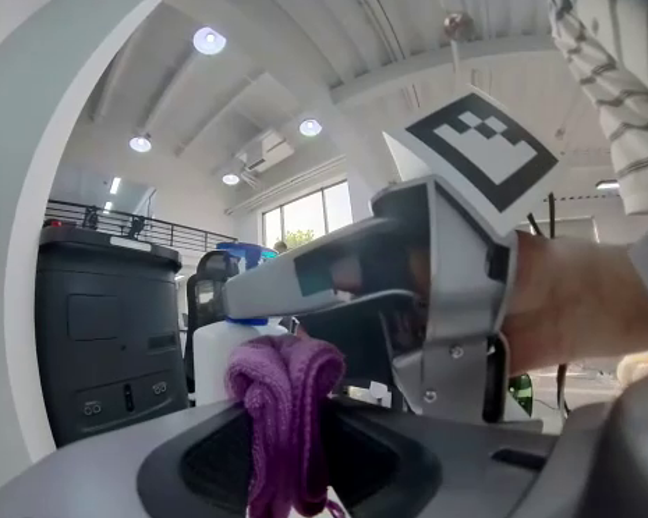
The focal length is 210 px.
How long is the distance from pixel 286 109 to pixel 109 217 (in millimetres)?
5071

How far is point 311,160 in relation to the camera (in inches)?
211.29

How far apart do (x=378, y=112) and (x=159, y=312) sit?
8.012 feet

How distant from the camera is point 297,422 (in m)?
0.078

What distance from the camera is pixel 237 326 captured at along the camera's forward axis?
0.118 metres

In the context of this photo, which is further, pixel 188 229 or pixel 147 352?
pixel 188 229

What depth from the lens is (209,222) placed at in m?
6.030

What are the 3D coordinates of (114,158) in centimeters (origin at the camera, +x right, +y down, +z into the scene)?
(-496.9, -284.4, 354.6)

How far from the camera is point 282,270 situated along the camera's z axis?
3.82 inches

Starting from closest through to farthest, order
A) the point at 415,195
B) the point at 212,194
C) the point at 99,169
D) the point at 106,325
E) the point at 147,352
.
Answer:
the point at 415,195
the point at 106,325
the point at 147,352
the point at 99,169
the point at 212,194

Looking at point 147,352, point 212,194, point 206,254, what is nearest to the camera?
point 147,352

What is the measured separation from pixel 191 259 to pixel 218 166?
118.19 inches

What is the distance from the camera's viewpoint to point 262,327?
129 mm

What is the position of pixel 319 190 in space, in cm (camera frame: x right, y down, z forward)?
(-8.6, -198.6, 609.2)

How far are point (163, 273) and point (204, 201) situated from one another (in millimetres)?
6412

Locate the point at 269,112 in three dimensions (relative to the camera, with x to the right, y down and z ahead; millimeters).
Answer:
(-1120, -3526, 4495)

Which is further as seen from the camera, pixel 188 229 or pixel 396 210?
pixel 188 229

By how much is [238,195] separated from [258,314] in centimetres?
737.7

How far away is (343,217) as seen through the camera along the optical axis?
18.773 ft

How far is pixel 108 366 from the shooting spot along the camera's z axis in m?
0.325

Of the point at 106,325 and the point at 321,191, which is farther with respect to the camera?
the point at 321,191

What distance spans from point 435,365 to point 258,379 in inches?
3.05

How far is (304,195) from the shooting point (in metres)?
6.276
